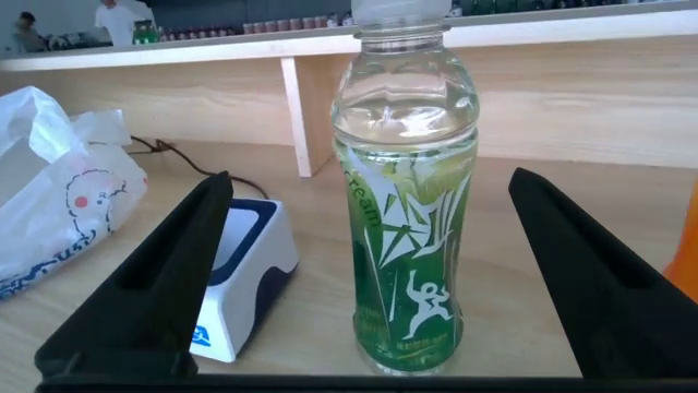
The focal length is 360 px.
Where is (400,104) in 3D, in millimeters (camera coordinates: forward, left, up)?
(147, -21, 38)

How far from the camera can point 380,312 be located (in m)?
0.194

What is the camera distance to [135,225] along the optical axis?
414mm

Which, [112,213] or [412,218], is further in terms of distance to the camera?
[112,213]

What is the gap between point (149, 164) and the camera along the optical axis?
0.597 meters

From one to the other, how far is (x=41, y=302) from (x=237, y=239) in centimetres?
19.0

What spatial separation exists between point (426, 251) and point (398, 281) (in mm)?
23

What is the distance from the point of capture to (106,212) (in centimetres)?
39.5

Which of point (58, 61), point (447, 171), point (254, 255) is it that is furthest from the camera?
point (58, 61)

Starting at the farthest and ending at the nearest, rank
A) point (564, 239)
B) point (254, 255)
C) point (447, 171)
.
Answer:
1. point (254, 255)
2. point (447, 171)
3. point (564, 239)

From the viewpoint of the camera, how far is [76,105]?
0.744 meters

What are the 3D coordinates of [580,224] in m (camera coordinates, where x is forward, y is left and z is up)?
(0.094, -0.061, -0.007)

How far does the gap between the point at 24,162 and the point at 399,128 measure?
0.504m

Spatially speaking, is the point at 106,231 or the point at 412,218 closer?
the point at 412,218

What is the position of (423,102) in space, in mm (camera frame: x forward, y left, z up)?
(146, -31, 39)

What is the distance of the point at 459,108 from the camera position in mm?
146

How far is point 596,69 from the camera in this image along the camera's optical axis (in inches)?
16.07

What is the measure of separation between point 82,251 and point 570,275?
1.439 feet

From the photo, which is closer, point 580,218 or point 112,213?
point 580,218

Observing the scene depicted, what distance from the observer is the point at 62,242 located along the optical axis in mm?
362

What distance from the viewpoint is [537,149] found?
470 mm

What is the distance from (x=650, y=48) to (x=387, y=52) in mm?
393

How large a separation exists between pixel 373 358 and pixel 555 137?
15.37 inches
